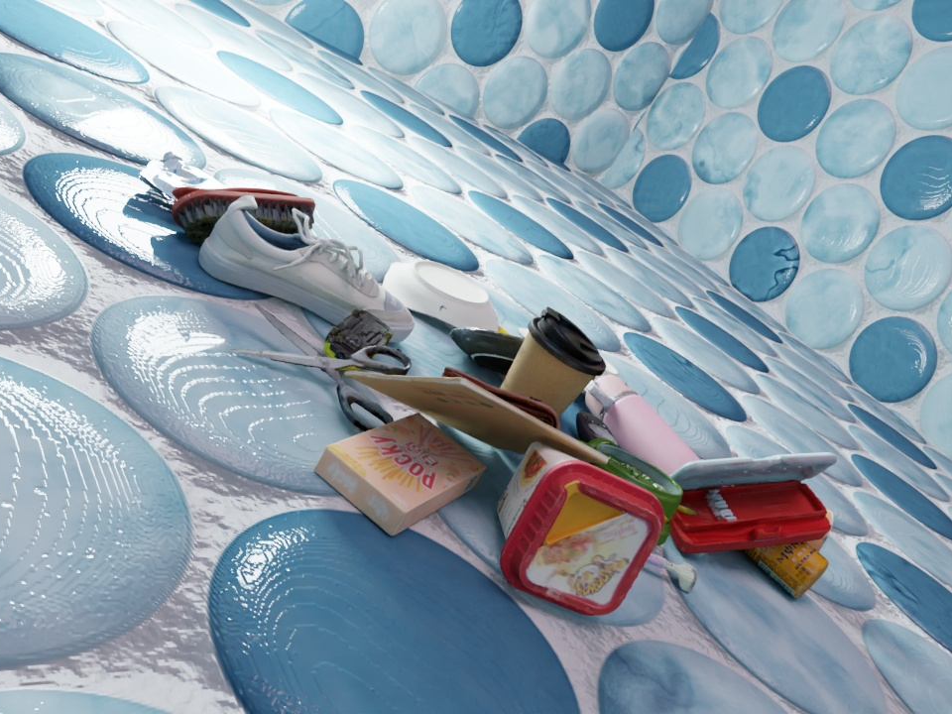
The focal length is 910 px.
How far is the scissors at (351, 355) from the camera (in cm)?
83.7
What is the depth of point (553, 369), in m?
0.906
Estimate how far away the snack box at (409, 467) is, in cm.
76.5
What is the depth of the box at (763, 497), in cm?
100.2
